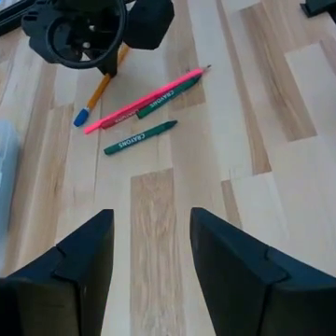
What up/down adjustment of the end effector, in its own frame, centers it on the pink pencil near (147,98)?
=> Up by 1.3 cm
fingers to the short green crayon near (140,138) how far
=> 23.7 cm
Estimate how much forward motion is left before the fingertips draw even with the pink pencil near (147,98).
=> 27.6 cm
